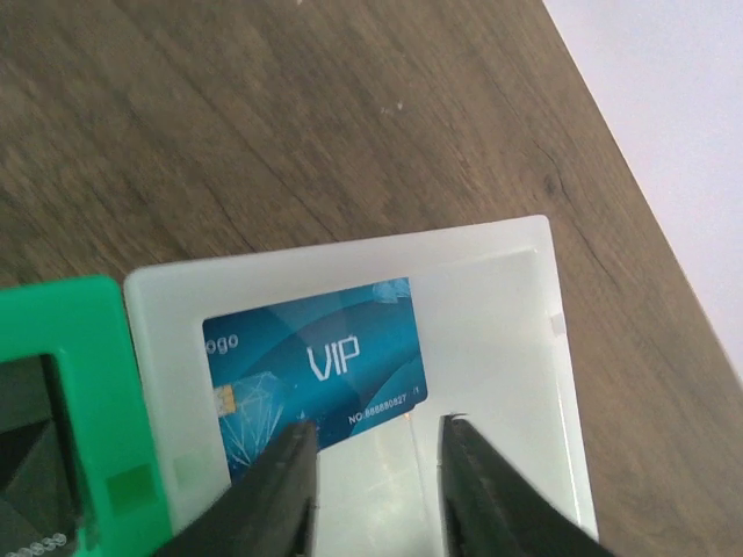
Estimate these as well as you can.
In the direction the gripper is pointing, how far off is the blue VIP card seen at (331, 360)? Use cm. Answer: 6.1 cm
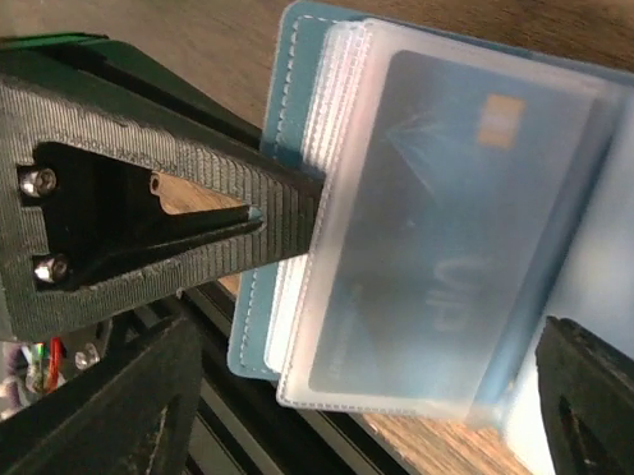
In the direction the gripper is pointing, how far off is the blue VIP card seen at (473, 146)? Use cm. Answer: 2.9 cm
